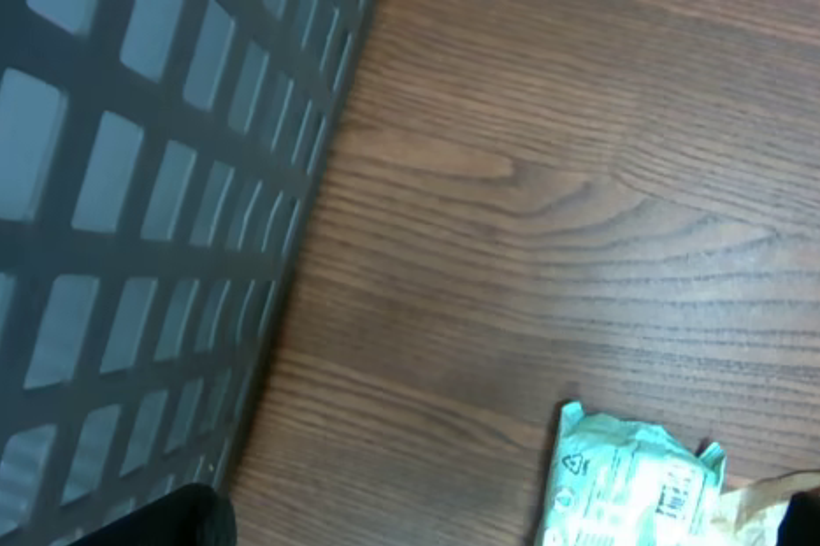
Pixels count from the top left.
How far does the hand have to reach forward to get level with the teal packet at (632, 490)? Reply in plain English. The forward offset of the teal packet at (632, 490) from the gripper's fingertips along the tool axis is 12.6 centimetres.
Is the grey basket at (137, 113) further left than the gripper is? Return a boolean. true
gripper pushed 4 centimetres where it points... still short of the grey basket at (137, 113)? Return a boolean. true
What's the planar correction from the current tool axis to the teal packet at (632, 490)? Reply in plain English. The in-plane displacement from the gripper axis to the teal packet at (632, 490) amounts to 6.2 centimetres right and 11.1 centimetres down.
